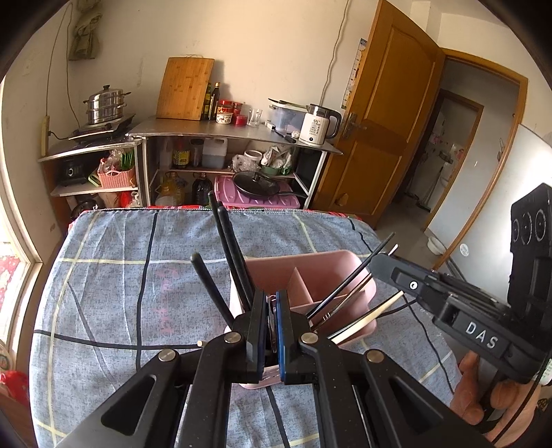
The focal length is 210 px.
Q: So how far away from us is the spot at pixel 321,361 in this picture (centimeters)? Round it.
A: Roughly 7 centimeters.
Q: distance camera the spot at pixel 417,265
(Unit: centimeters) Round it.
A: Roughly 13 centimeters.
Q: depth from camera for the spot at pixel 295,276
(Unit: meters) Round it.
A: Roughly 0.22 meters.
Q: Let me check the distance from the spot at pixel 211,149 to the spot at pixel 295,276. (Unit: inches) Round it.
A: Roughly 51 inches.
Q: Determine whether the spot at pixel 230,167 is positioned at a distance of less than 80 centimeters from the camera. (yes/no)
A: No.
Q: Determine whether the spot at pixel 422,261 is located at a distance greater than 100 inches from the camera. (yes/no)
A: No.
